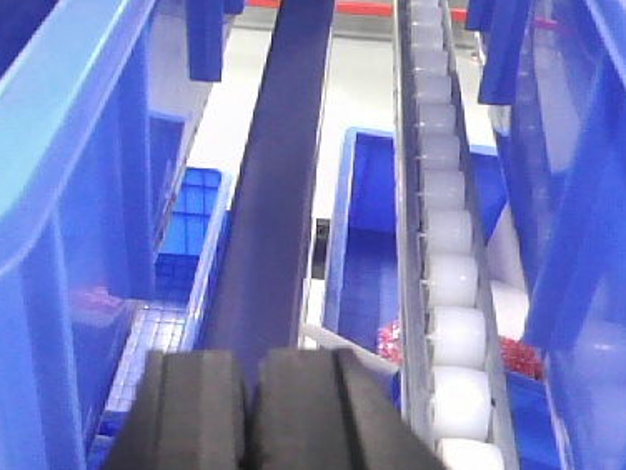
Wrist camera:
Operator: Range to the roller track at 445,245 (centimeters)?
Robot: Approximately 42.6 centimeters.
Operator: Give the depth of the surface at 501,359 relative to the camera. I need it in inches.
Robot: Approximately 14.9 inches.
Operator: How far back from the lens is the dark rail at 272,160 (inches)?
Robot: Approximately 16.7 inches.
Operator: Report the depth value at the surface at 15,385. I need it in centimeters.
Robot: Approximately 20.1 centimeters.
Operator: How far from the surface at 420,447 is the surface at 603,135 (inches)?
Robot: Approximately 7.7 inches.
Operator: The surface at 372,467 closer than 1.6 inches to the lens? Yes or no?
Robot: No.
